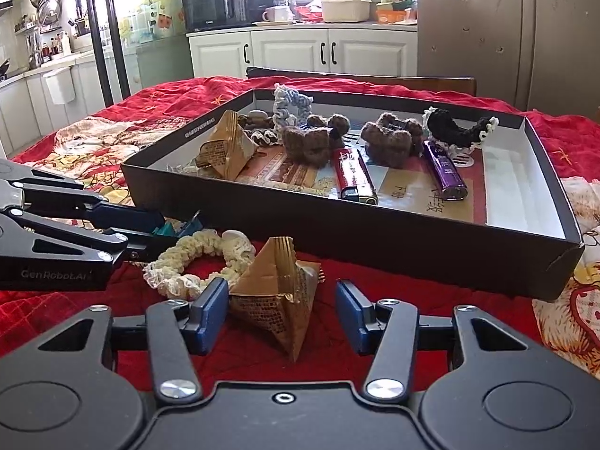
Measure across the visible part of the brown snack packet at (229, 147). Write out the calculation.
True size ≈ 3.9 cm
Edges: (210, 134), (247, 160)
Apparent size = √((247 - 210)² + (160 - 134)²) = 45 px
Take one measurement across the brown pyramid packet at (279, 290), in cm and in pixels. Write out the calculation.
True size ≈ 3.2 cm
Edges: (249, 267), (310, 314)
Apparent size = √((310 - 249)² + (314 - 267)²) = 77 px
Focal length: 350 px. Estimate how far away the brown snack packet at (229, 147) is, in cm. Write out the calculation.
Distance from the camera = focal length × true size / apparent size = 350 × 3.9 / 45 = 30.3 cm
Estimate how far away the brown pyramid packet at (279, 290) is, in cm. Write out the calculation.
Distance from the camera = focal length × true size / apparent size = 350 × 3.2 / 77 = 14.5 cm
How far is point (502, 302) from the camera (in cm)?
15.9
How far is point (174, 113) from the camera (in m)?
0.490
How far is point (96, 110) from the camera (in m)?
2.344
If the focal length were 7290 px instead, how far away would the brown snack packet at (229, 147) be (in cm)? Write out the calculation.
Distance from the camera = focal length × true size / apparent size = 7290 × 3.9 / 45 = 631.8 cm
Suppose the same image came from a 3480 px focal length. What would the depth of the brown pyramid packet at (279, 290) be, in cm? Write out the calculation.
Distance from the camera = focal length × true size / apparent size = 3480 × 3.2 / 77 = 144.6 cm
